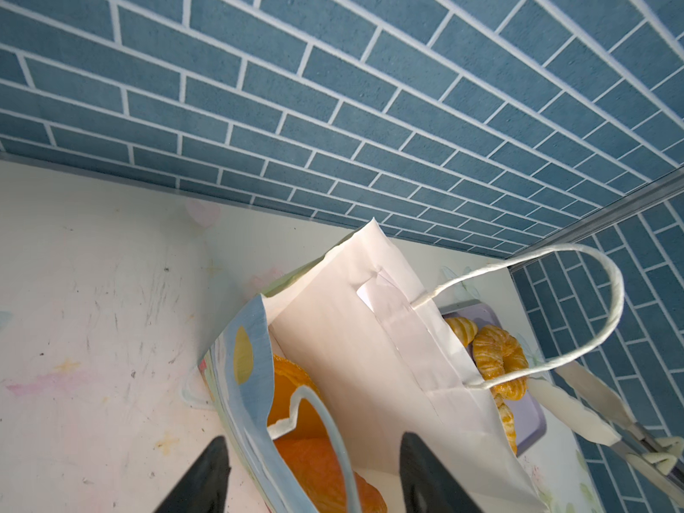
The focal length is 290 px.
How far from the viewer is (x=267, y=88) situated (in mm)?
365

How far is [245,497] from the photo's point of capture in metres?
0.31

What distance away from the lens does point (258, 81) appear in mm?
357

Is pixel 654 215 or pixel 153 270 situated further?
pixel 654 215

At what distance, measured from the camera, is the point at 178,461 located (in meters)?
0.29

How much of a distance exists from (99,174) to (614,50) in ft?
2.29

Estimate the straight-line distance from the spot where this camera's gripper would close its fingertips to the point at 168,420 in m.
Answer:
0.32

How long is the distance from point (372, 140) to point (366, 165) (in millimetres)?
46

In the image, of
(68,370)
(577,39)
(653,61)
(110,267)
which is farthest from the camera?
(653,61)

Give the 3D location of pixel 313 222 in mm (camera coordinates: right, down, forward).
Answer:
(-59, -58, 566)

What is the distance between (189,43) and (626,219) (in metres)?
0.91

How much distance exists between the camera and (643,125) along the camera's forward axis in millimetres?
532

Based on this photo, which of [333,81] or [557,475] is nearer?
[333,81]

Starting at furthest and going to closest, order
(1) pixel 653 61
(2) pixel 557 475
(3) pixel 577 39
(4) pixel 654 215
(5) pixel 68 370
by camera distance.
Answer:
(4) pixel 654 215 → (2) pixel 557 475 → (1) pixel 653 61 → (3) pixel 577 39 → (5) pixel 68 370

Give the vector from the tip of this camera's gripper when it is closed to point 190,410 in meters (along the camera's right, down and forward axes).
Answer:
(-0.175, 0.117, 0.232)

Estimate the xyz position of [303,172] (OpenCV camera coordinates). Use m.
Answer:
(-0.067, -0.127, 0.483)

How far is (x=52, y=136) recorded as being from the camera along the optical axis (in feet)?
1.17

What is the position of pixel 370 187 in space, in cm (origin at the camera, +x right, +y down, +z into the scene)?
(4.8, -11.2, 54.0)

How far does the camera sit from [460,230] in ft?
2.37

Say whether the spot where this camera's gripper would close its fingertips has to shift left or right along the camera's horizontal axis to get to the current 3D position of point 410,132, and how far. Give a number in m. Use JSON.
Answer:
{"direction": "right", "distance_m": 0.108}

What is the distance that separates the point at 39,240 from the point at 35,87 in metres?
0.17

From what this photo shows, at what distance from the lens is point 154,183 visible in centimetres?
44.4

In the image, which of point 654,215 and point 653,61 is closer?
point 653,61

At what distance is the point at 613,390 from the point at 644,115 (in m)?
0.53

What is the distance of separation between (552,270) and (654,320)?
21.0 centimetres

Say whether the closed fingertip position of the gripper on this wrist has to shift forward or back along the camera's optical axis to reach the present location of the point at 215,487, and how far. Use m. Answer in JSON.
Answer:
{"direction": "back", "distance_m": 0.019}

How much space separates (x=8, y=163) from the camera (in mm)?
350
